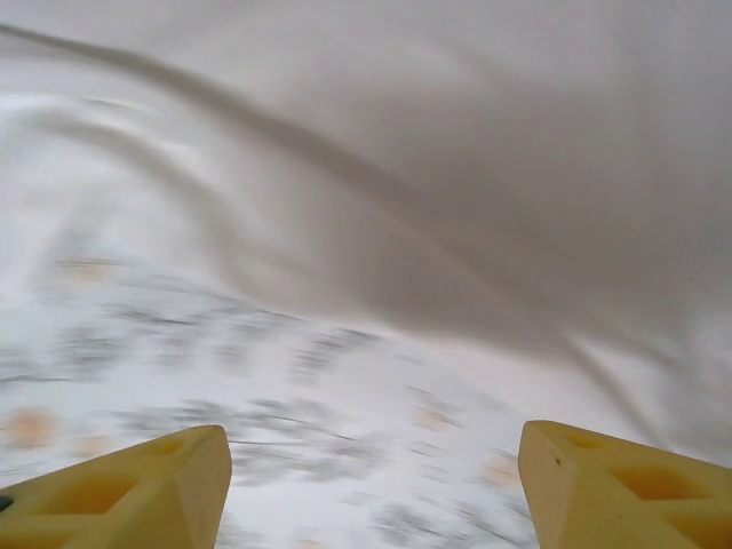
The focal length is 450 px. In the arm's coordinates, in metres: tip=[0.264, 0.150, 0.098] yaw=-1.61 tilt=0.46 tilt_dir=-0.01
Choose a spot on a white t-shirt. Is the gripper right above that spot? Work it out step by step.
White t-shirt: at (458, 172)
Where the gripper would land: (375, 366)
Error right in the image ≈ 0.035 m
Error up in the image ≈ 0.077 m
Image right, in the arm's axes = (cos(yaw), sin(yaw)) = (cos(-1.61), sin(-1.61)) = (-0.039, -0.999)
Image up, in the arm's axes = (-sin(yaw), cos(yaw)) = (0.999, -0.039)
Move = error right × image right + error up × image up = 0.035 × (-0.039, -0.999) + 0.077 × (0.999, -0.039) = (0.076, -0.038) m
Target = tip + move = (0.264, 0.150) + (0.076, -0.038) = (0.340, 0.112) m
Length of the move = √(0.076² + (-0.038)²) = 0.085 m
Lined up (within 0.02 m)? 0.085 ≥ 0.02, so no
